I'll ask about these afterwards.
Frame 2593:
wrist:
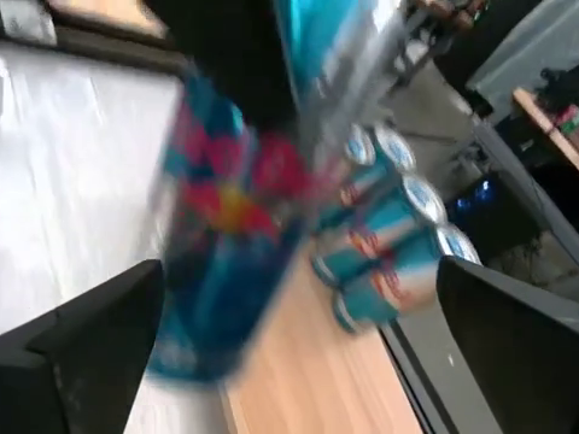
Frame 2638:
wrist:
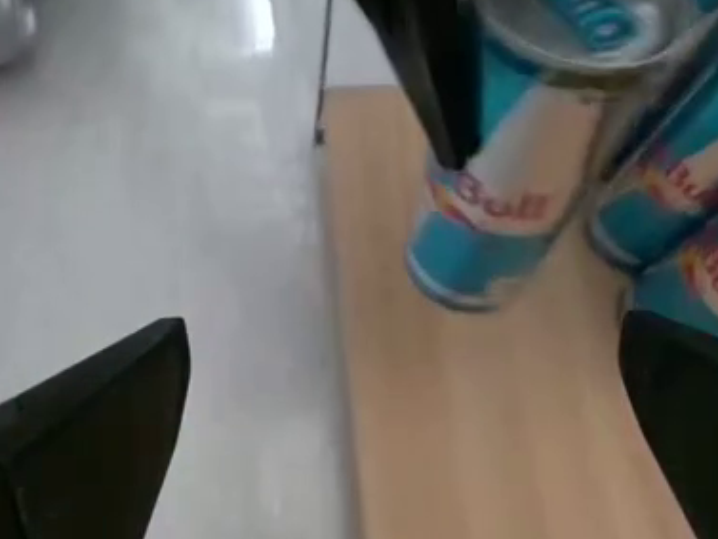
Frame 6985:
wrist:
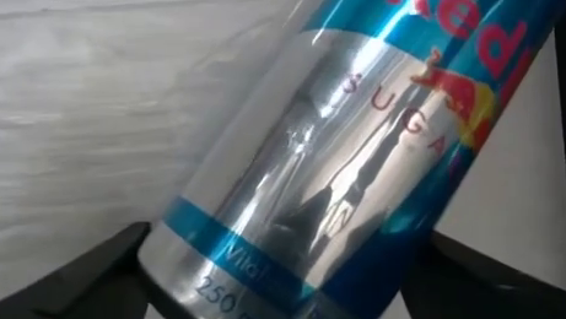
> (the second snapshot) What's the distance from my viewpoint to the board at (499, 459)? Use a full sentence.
The distance between the lens and the board at (499, 459) is 11.2 in.
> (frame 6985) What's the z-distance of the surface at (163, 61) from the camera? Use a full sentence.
The distance from the camera to the surface at (163, 61) is 4.2 in.
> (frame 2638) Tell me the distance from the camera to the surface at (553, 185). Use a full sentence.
The surface at (553, 185) appears at a camera distance of 6.8 in.
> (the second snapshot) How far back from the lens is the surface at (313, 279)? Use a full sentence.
The camera's distance to the surface at (313, 279) comes out to 14.3 in.
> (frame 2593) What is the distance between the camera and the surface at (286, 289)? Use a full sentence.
The scene depth at the surface at (286, 289) is 15.2 in.
